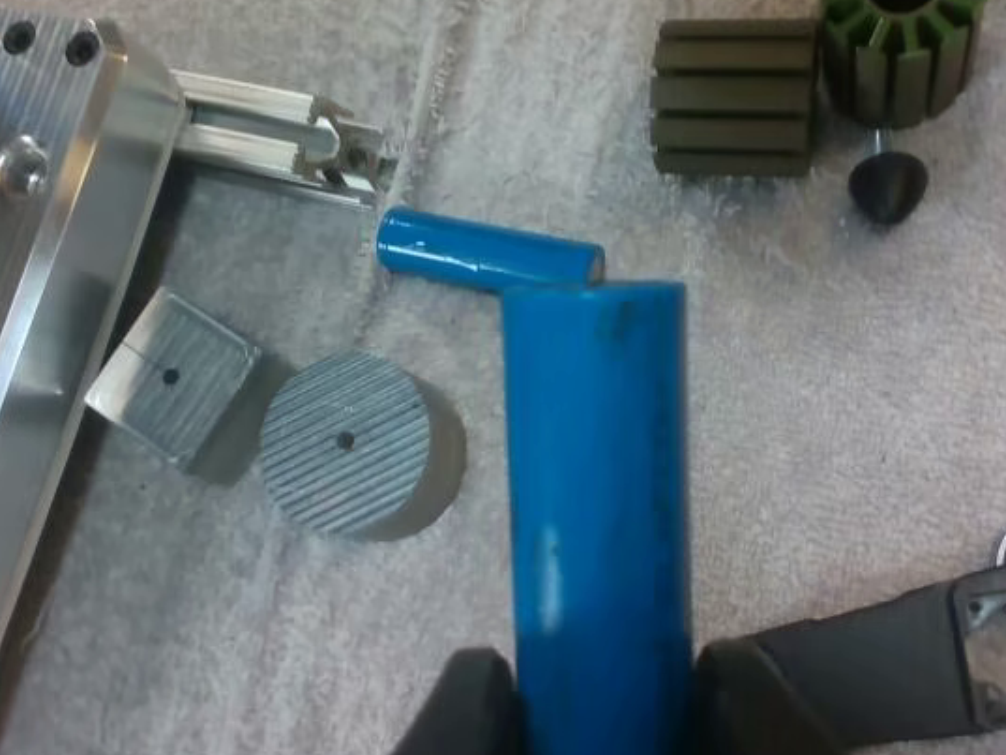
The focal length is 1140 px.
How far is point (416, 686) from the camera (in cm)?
31.1
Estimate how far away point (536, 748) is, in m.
0.093
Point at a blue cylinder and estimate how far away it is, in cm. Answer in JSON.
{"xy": [594, 356], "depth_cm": 8.8}
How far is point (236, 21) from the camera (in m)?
0.374
